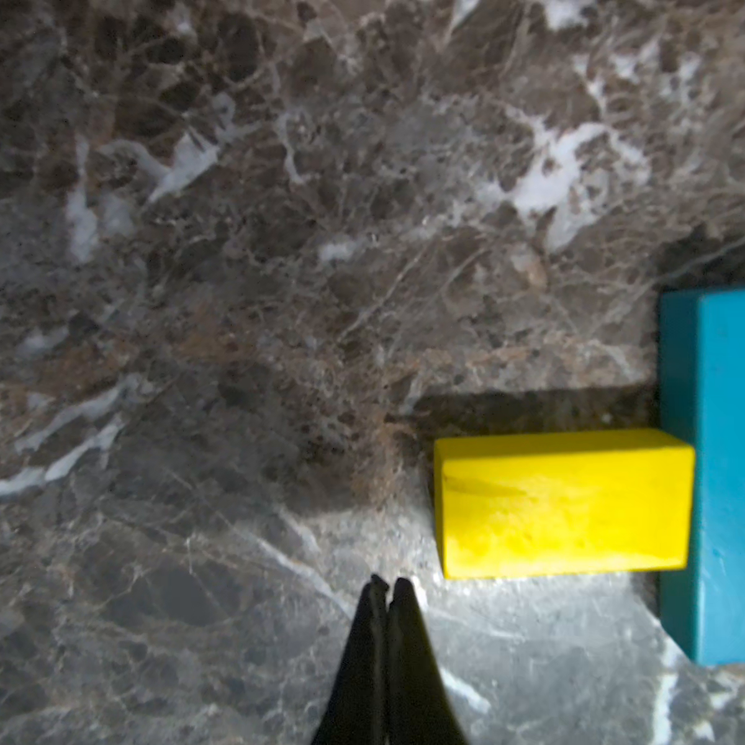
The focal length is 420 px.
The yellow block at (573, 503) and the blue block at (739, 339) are 5.1 centimetres apart.
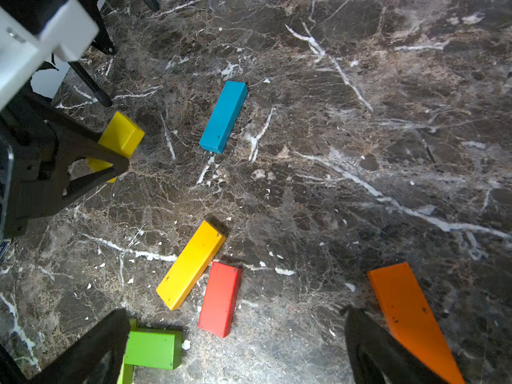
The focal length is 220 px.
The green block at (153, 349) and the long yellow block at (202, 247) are 10.7 centimetres apart.
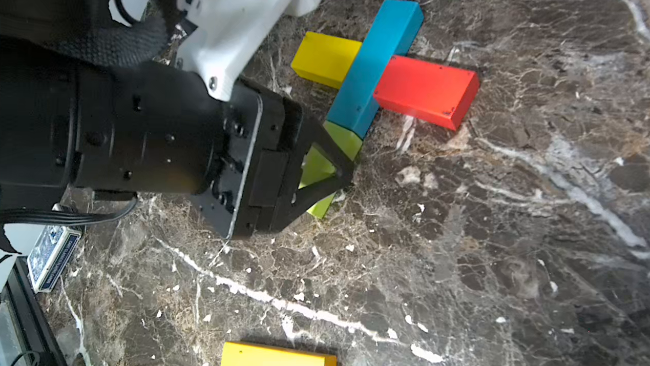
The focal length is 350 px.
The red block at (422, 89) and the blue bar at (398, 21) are 5.7 centimetres apart.
